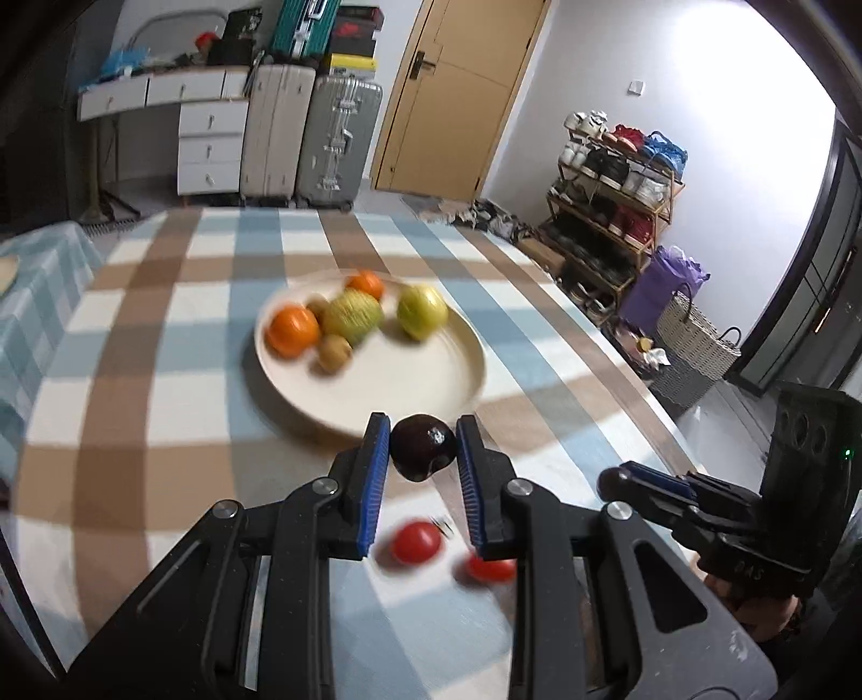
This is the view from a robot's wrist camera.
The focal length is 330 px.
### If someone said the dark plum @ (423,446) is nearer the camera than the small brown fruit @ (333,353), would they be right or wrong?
right

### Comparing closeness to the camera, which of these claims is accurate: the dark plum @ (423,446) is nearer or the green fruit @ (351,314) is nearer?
the dark plum is nearer

